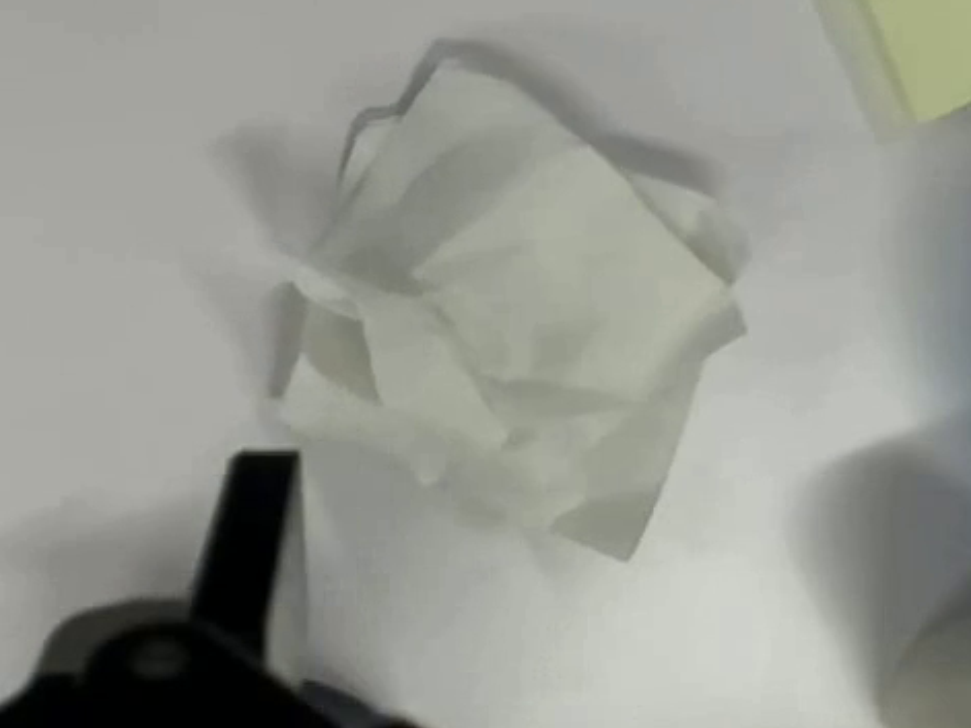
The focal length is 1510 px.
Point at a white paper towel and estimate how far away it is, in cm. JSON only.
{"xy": [518, 269], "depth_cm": 45.1}
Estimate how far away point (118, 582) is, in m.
0.502
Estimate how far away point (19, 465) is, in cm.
48.5
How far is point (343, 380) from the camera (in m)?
0.468
